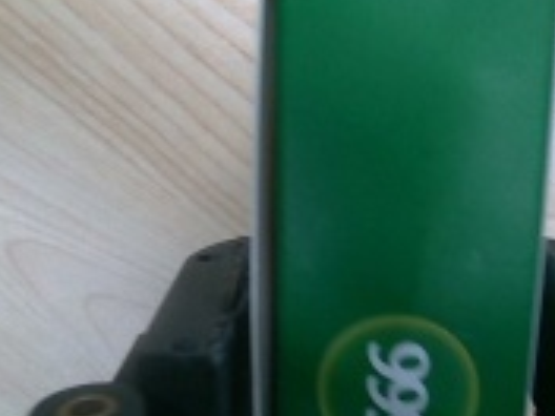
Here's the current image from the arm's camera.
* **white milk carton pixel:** no white milk carton in view
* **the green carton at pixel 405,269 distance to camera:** 7.5 centimeters
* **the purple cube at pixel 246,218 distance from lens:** no purple cube in view
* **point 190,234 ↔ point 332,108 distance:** 14.7 centimeters
